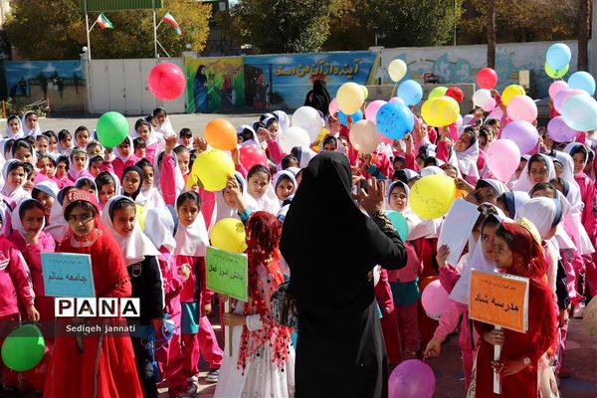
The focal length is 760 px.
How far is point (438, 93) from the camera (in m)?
11.562
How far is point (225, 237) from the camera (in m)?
4.523
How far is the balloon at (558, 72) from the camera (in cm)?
1173.4
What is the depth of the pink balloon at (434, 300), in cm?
443.4
